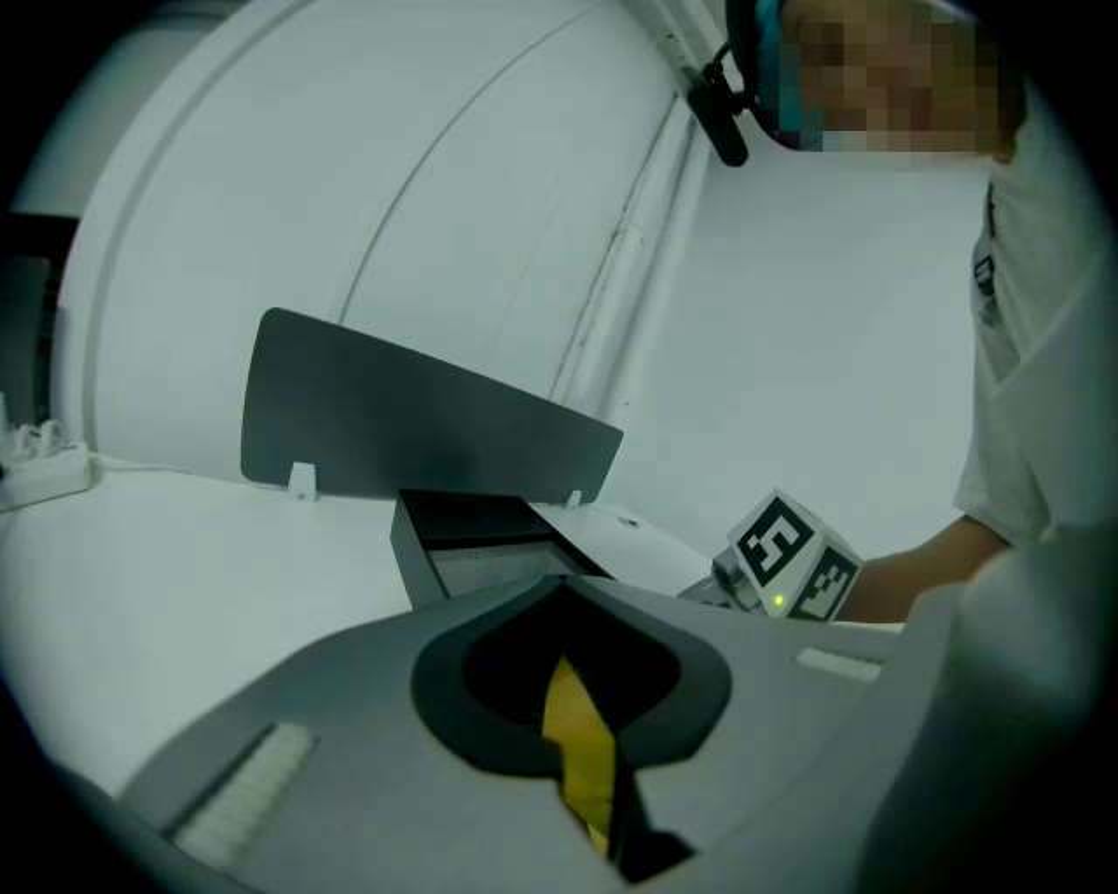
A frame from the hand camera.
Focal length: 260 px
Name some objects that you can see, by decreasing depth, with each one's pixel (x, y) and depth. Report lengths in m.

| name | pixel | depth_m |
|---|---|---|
| dark gray desk divider | [374, 418] | 0.335 |
| black open box | [446, 545] | 0.261 |

